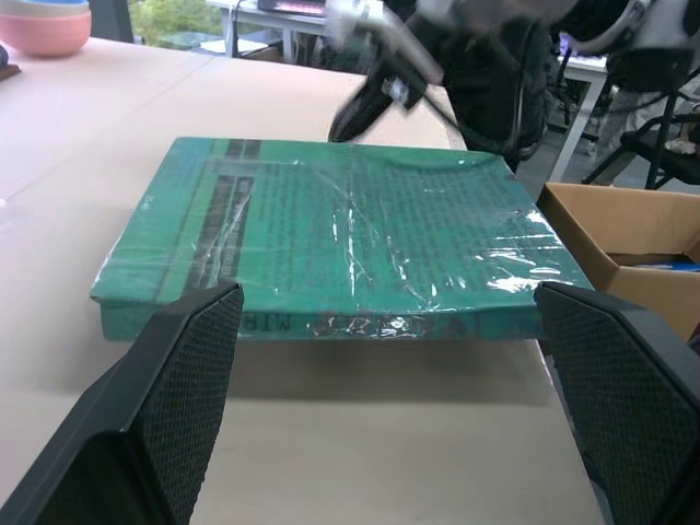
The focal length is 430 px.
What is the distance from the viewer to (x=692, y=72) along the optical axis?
0.307 m

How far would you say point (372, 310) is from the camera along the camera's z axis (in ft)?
0.625

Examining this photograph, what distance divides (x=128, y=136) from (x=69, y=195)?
11.8 cm

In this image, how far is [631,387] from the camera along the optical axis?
0.222ft

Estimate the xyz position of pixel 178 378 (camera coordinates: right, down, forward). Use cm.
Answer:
(-2.7, 1.8, 6.7)

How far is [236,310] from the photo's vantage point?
98 millimetres

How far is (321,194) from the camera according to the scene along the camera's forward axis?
0.842ft

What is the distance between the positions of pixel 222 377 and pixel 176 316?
1.9cm

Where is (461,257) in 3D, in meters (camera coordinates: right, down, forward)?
(0.057, -0.004, 0.223)

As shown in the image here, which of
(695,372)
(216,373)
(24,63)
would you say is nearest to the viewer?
(695,372)

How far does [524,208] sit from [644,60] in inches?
6.69

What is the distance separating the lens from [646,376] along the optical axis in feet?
0.212

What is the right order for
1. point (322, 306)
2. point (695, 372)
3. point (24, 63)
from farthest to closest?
point (24, 63) > point (322, 306) > point (695, 372)

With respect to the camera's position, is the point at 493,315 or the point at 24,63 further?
the point at 24,63

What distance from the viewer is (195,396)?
0.239 ft

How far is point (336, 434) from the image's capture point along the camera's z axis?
0.181 meters

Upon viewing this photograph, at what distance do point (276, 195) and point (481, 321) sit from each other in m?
0.135

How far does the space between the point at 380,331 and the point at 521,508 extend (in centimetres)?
9.0

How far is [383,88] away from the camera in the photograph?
32.3cm

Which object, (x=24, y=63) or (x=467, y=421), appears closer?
(x=467, y=421)

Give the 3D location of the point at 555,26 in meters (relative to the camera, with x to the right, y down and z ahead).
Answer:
(0.160, -0.187, 0.332)

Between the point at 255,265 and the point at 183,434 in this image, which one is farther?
the point at 255,265

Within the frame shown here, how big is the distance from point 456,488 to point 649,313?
0.129 metres
